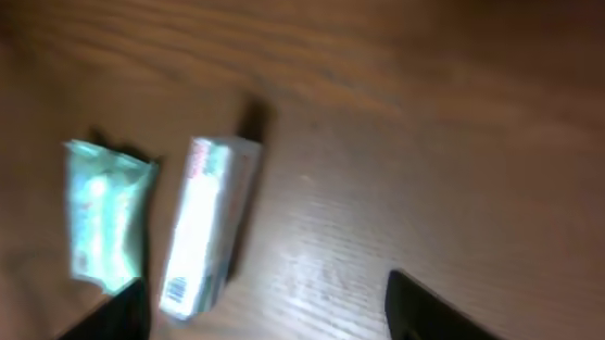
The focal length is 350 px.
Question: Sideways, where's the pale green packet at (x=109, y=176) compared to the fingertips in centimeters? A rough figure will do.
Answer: Left: 12 centimetres

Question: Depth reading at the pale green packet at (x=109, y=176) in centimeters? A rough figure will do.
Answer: 27 centimetres

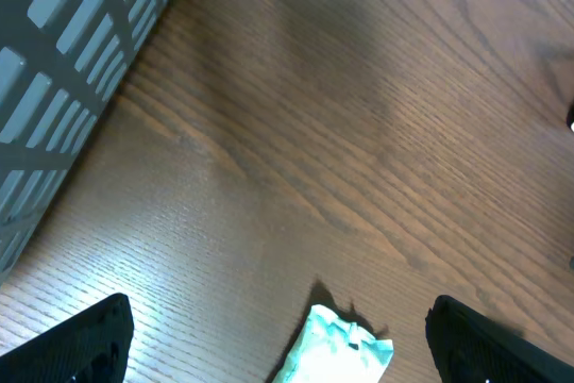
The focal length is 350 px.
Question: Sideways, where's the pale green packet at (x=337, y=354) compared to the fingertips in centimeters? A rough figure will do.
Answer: Right: 5 centimetres

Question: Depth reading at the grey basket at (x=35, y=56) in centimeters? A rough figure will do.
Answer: 11 centimetres

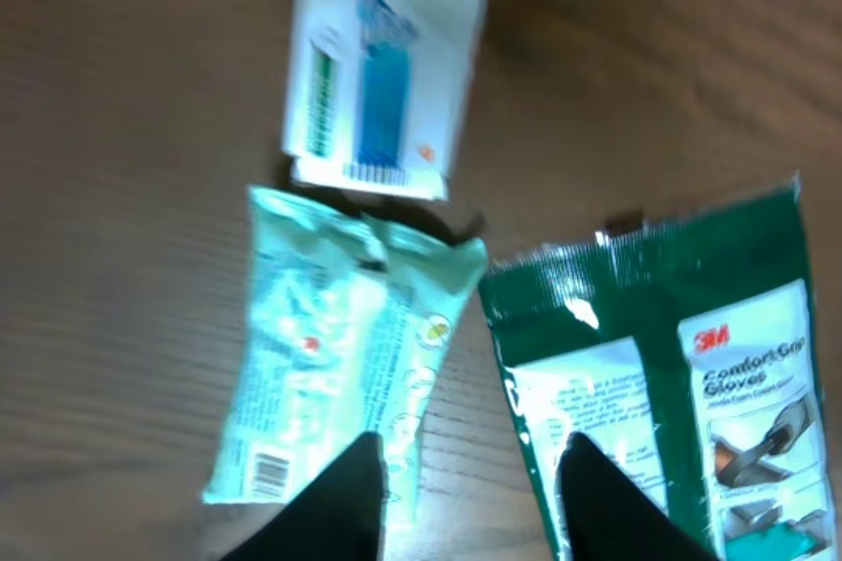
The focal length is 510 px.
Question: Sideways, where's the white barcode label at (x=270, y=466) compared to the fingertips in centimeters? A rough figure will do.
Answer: Left: 7 centimetres

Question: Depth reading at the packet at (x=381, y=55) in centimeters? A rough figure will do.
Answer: 16 centimetres

